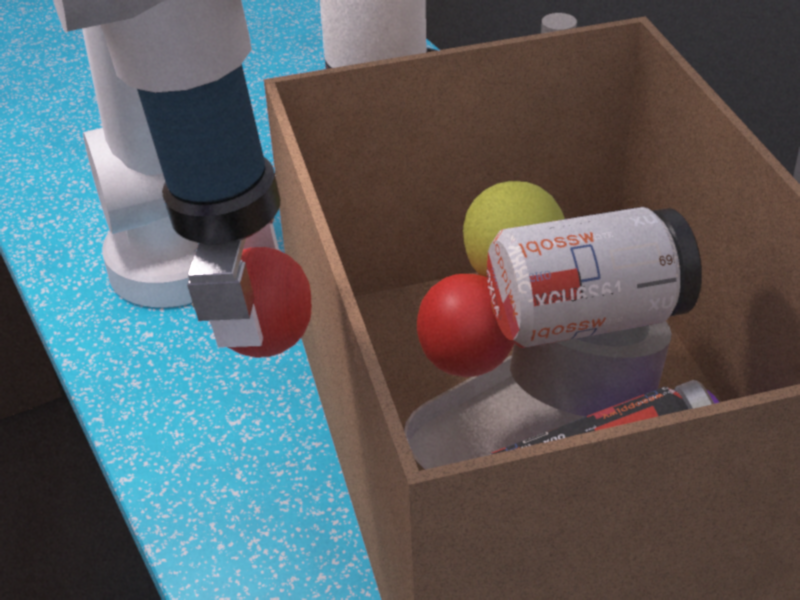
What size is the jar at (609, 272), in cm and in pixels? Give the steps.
True span ~ 13.4 cm
Endpoints: (489, 292), (700, 257)
Apparent span = sqrt((700 - 489)**2 + (292 - 257)**2) = 214 px
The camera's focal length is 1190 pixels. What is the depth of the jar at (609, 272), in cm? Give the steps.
Depth = focal length * true span / apparent span = 1190 * 13.4 / 214 = 74.5 cm
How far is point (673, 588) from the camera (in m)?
0.694
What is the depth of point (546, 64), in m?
0.914
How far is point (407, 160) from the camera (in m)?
0.937
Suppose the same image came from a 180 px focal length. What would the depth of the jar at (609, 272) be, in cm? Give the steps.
Depth = focal length * true span / apparent span = 180 * 13.4 / 214 = 11.3 cm
